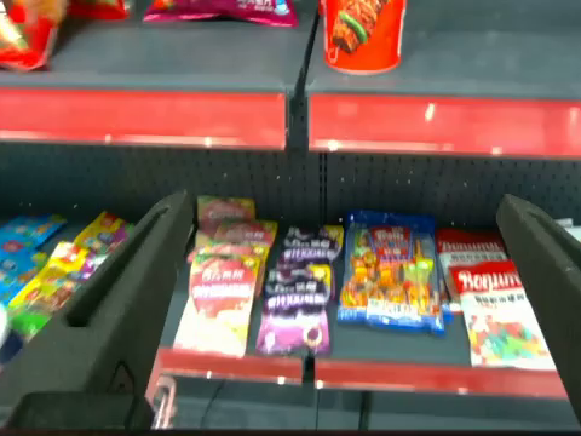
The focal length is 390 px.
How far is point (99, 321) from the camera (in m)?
0.080
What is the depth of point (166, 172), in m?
0.730
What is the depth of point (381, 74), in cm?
30.4
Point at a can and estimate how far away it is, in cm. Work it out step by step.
Pixel: (362, 22)
Endpoints: (324, 36), (401, 36)
Apparent span = 401 - 324 = 77 px
Physical span ≈ 6.1 cm
Distance = focal length × physical span / apparent span = 390 × 6.1 / 77 = 30.9 cm
